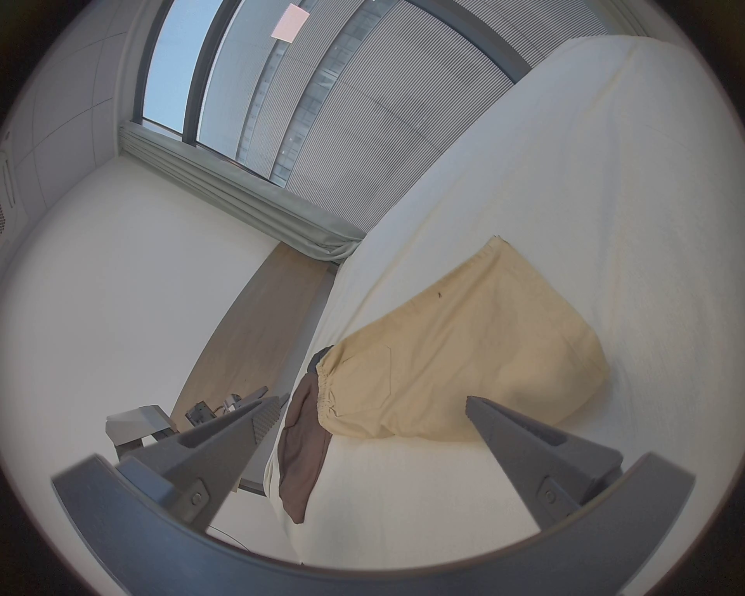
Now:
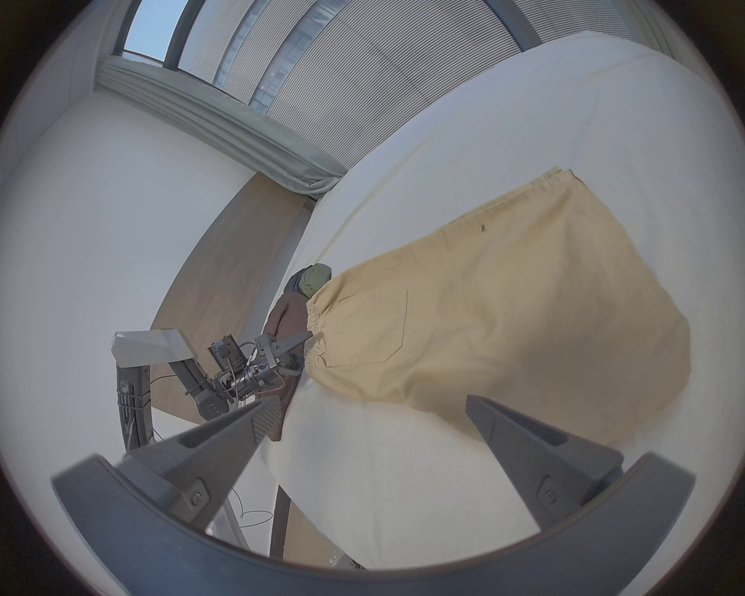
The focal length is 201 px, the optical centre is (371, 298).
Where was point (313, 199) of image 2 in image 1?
[336, 264]
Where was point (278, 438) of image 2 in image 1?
[302, 518]
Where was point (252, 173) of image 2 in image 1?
[275, 242]
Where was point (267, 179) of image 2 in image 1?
[289, 248]
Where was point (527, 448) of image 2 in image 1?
on the gripper
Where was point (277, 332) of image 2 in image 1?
[300, 415]
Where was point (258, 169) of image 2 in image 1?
[281, 239]
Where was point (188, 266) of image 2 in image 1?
[217, 336]
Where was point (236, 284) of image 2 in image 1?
[263, 354]
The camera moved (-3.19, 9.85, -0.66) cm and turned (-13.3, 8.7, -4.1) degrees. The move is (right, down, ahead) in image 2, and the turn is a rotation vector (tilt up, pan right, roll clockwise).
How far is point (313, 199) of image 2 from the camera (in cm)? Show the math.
Same point in image 1: (336, 264)
Lens distortion: too large to triangulate
Depth by eye ~ 130.6 cm
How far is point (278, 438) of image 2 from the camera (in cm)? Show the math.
Same point in image 1: (302, 518)
Lens distortion: too large to triangulate
Depth by eye ~ 37.6 cm
